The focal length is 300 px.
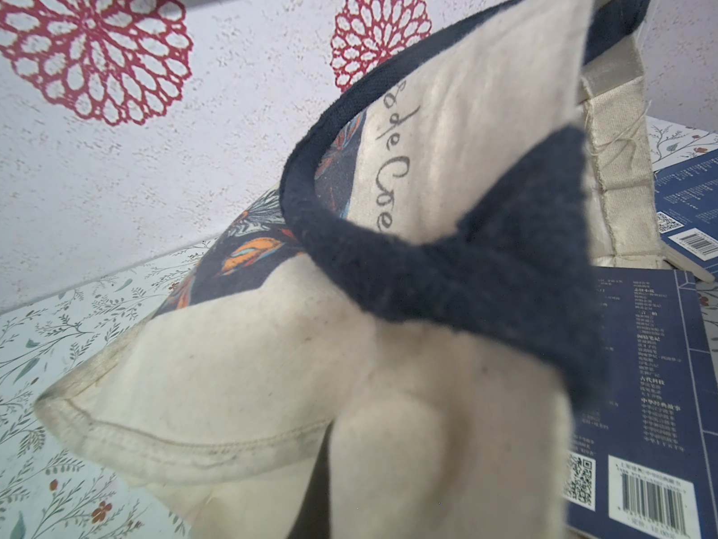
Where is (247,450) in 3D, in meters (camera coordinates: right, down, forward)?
(-0.039, 0.060, 0.107)

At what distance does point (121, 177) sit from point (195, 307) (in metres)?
0.447

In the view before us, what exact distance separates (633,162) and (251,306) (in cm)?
28.0

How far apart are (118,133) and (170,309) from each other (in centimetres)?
41.3

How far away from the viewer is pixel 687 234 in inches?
12.03

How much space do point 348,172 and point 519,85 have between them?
0.069m

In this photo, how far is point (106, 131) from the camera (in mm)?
413

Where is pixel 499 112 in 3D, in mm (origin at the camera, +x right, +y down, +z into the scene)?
(32, -33, 68)

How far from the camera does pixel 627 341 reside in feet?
0.730

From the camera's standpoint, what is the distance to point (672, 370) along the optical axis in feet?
0.664

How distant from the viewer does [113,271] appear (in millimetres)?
517

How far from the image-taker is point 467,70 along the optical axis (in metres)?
0.079

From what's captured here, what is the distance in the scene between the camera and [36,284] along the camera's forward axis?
19.43 inches

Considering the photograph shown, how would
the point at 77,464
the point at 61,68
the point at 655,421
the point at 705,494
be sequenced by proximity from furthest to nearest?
the point at 61,68 > the point at 77,464 > the point at 655,421 > the point at 705,494

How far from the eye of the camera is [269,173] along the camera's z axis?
0.511m

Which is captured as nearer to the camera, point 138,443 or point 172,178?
point 138,443

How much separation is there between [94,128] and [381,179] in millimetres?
496

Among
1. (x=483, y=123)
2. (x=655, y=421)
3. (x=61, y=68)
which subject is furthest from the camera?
(x=61, y=68)

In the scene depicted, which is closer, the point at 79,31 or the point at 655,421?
the point at 655,421

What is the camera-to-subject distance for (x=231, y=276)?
0.134m

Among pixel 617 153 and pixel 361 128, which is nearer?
pixel 361 128

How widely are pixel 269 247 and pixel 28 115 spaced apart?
0.477 meters

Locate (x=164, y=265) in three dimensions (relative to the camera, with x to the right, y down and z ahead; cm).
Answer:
(-30.5, -0.6, 47.7)
